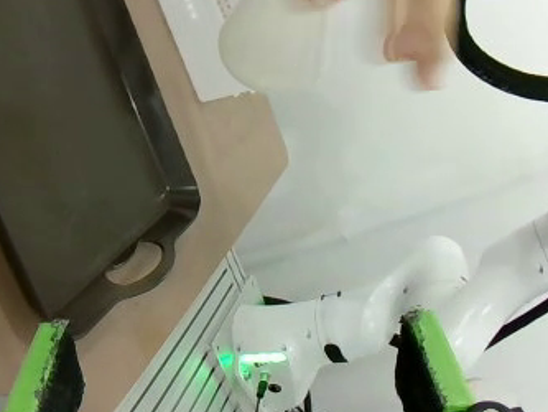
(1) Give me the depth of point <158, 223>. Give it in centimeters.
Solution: 58.6 centimeters
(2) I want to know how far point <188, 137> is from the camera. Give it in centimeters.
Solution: 71.2 centimeters
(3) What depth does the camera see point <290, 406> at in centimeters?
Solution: 105.2 centimeters
